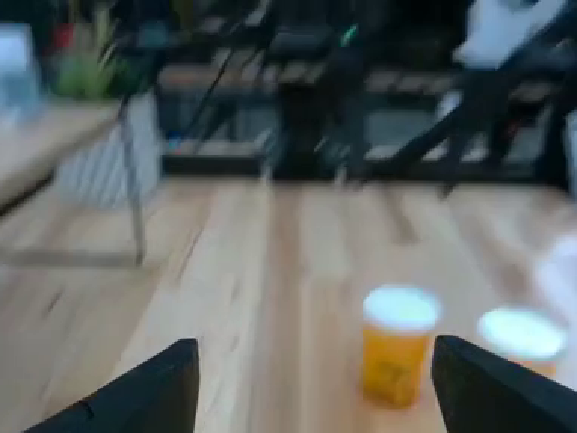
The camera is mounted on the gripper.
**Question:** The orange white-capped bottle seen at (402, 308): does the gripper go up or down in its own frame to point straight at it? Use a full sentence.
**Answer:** In the end effector's frame, pointing straight at the orange white-capped bottle seen at (402, 308) requires the gripper to move down.

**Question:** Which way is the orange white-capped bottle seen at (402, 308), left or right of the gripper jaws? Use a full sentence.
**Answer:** Relative to my fingers, the orange white-capped bottle seen at (402, 308) is on my right.

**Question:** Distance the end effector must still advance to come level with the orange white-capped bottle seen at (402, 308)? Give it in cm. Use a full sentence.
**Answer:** The axial distance from the jaws to the orange white-capped bottle seen at (402, 308) is 17.3 cm.

